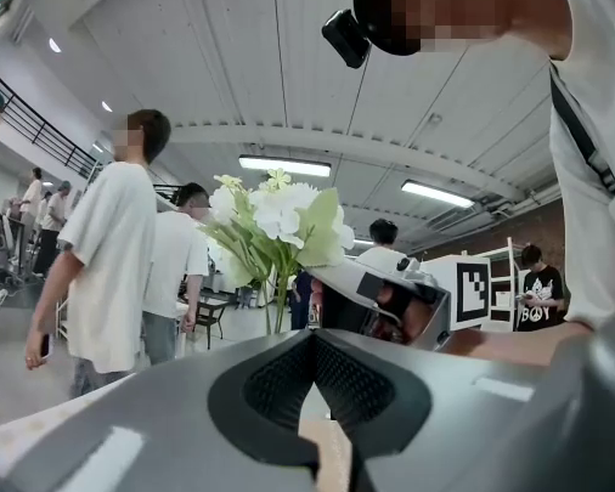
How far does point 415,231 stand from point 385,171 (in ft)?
8.23

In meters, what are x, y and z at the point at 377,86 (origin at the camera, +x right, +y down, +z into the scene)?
(0.638, -1.488, 1.314)

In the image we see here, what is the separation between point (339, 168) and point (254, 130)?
1375mm

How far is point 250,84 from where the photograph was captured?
4.740ft

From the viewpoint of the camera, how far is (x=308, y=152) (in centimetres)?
244.9

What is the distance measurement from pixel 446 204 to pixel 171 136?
483.7 centimetres

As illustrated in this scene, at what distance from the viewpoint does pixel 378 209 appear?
3.87 meters

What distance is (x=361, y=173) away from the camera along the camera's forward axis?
8.968 feet

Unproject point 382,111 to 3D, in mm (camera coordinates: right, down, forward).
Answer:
(769, -1411, 1565)

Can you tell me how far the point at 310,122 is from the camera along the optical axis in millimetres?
1884

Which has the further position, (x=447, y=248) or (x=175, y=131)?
(x=447, y=248)

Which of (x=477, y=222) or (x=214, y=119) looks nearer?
(x=214, y=119)

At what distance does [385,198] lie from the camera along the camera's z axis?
132.55 inches

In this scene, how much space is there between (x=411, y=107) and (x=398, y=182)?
1463 millimetres

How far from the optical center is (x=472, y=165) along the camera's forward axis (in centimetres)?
192.8

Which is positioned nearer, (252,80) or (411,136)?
(252,80)

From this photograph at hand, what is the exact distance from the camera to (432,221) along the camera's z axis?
368.6cm

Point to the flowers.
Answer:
(275,224)
